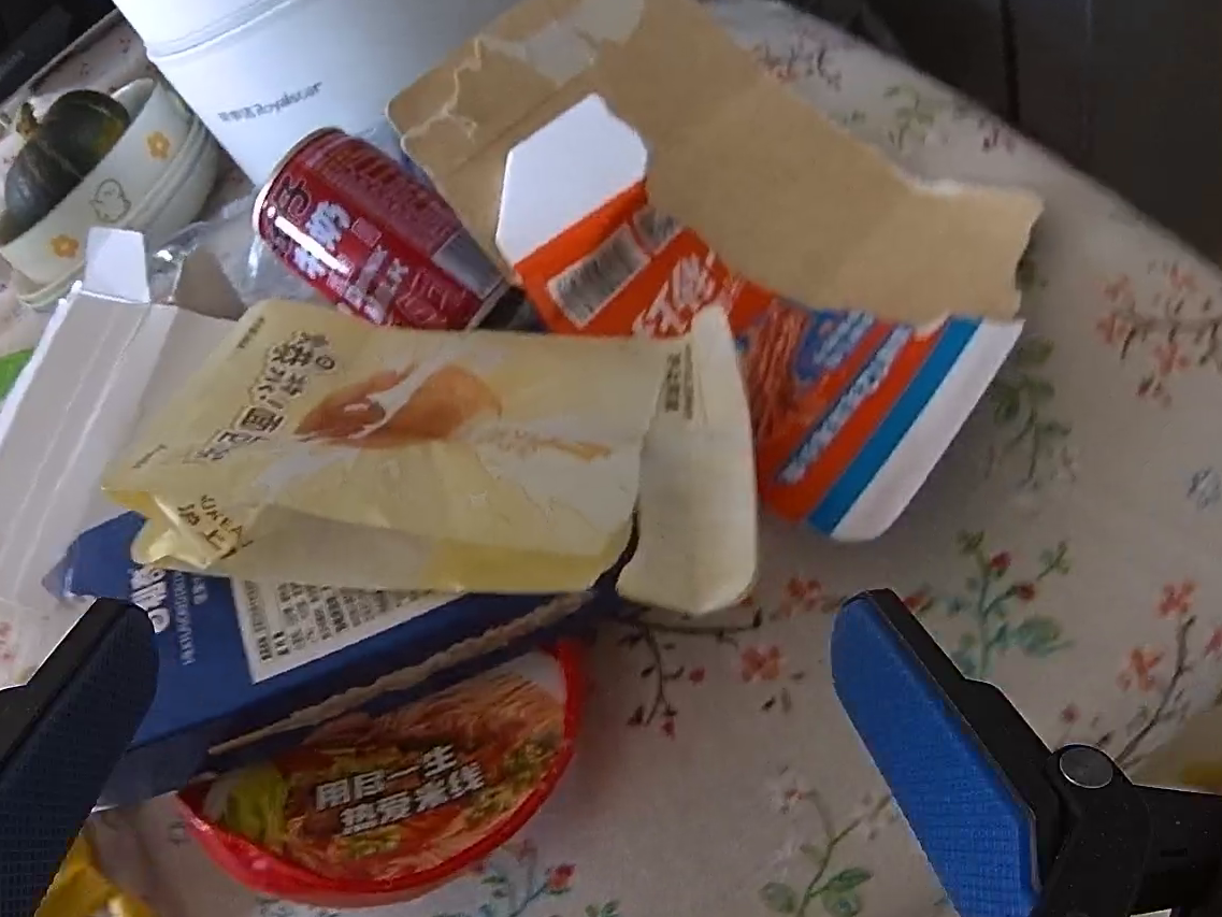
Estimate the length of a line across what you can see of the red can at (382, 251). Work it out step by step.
Real size ≈ 4.7 cm
Edges: (339, 305), (431, 191)
Size in the image = √((431 − 339)² + (305 − 191)²) = 146 px
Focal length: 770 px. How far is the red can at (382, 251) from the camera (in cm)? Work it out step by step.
Distance from the camera = focal length × real size ÷ size in the image = 770 × 4.7 ÷ 146 = 24.8 cm
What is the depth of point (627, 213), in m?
0.22
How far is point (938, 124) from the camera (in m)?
0.25
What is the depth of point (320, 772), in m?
0.16
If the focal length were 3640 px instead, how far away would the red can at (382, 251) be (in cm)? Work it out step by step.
Distance from the camera = focal length × real size ÷ size in the image = 3640 × 4.7 ÷ 146 = 117.2 cm
